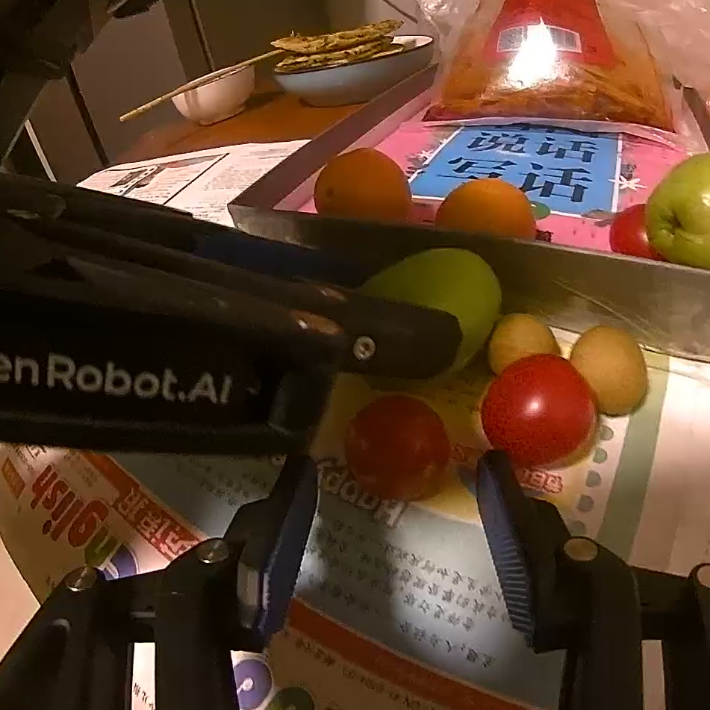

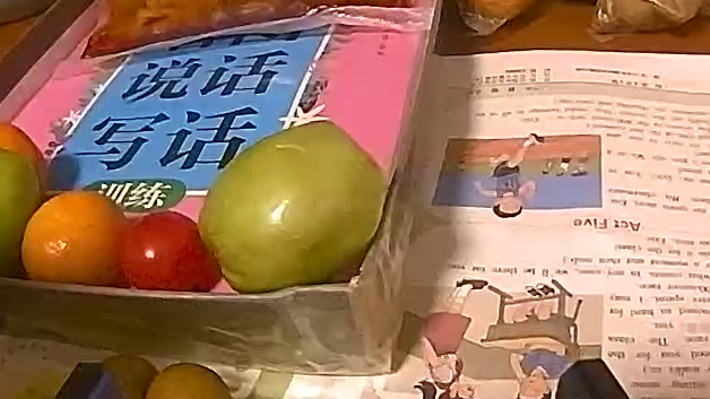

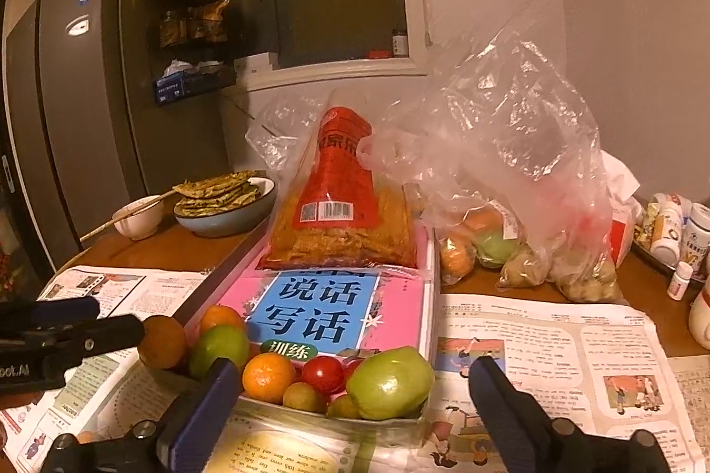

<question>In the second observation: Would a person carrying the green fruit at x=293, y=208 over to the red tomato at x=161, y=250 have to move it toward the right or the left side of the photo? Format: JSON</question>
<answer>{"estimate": "left"}</answer>
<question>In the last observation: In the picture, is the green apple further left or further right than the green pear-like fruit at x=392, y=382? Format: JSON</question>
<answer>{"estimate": "left"}</answer>
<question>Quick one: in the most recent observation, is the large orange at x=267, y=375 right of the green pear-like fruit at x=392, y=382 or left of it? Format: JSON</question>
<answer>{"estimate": "left"}</answer>
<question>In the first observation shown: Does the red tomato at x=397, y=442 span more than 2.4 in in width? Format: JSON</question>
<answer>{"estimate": false}</answer>
